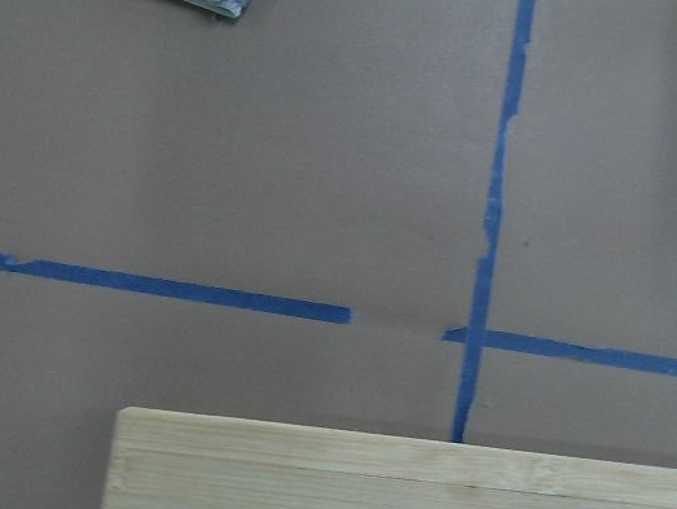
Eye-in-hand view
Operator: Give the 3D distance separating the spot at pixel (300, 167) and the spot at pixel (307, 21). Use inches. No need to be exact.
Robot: Estimated: 4 inches.
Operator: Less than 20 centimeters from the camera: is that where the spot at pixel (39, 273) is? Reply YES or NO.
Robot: NO
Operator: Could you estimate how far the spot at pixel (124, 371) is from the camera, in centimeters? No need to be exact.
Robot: 34 centimeters or so.
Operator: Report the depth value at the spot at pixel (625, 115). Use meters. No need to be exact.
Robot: 0.35 meters, roughly.
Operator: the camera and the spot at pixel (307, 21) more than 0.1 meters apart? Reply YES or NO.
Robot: YES
